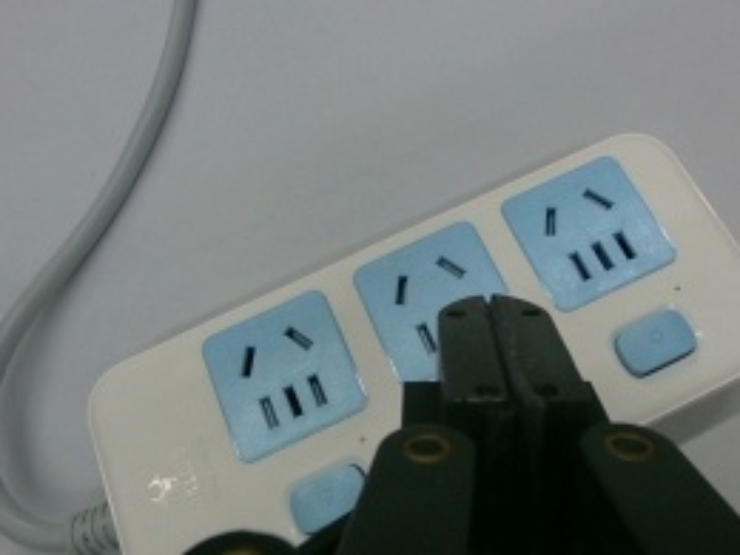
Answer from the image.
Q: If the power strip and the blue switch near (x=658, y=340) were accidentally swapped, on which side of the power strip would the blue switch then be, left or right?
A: left
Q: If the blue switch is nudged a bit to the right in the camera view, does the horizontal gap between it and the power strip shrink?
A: no
